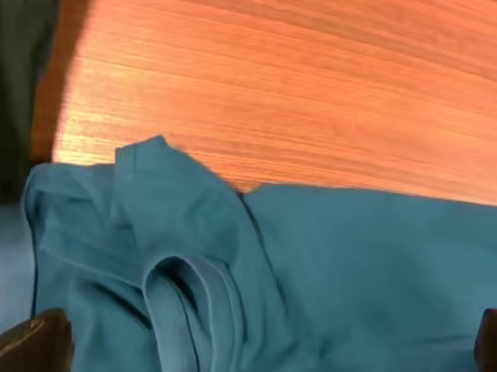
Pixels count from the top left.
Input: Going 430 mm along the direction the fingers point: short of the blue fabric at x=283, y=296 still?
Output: No.
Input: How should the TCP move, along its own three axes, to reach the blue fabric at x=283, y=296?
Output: Right: 6 mm / down: 181 mm / forward: 215 mm.
